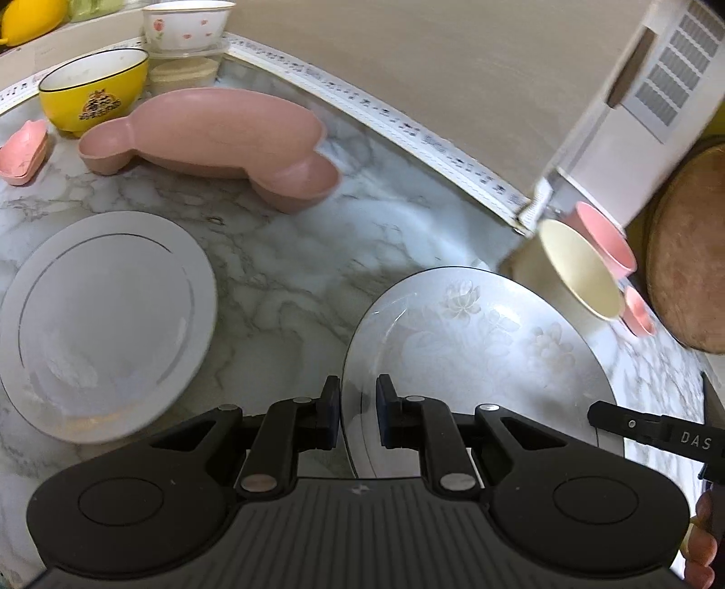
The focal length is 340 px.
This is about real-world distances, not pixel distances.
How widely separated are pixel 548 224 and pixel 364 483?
295mm

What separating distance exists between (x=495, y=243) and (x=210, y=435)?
0.858 ft

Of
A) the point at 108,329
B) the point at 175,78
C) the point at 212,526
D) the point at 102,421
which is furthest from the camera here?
the point at 175,78

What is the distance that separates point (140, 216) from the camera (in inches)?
7.63

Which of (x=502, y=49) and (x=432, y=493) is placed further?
(x=502, y=49)

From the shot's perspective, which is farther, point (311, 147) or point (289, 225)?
point (311, 147)

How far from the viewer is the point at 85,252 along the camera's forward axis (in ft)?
0.576

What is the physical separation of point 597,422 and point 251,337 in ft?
0.740

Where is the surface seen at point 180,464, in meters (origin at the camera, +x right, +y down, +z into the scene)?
(-0.039, 0.035, 0.060)

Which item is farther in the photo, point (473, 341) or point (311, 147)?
point (311, 147)

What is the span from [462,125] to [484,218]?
81mm

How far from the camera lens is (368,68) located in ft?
0.846

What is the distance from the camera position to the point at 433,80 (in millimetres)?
232

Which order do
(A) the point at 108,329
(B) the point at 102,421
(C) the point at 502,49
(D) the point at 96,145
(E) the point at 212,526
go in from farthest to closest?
1. (D) the point at 96,145
2. (C) the point at 502,49
3. (A) the point at 108,329
4. (B) the point at 102,421
5. (E) the point at 212,526

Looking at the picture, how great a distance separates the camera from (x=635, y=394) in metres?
0.271

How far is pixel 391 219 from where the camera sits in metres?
0.288

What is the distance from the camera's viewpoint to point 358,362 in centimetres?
15.5

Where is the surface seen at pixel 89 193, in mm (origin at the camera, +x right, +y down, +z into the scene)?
(-222, -89, 205)

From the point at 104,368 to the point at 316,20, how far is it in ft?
1.142

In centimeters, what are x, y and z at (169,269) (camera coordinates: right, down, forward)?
(-11.8, -1.9, 18.9)

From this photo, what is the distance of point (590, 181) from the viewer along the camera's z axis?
1.235 ft

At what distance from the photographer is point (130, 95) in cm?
23.3

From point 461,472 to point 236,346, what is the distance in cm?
15.1
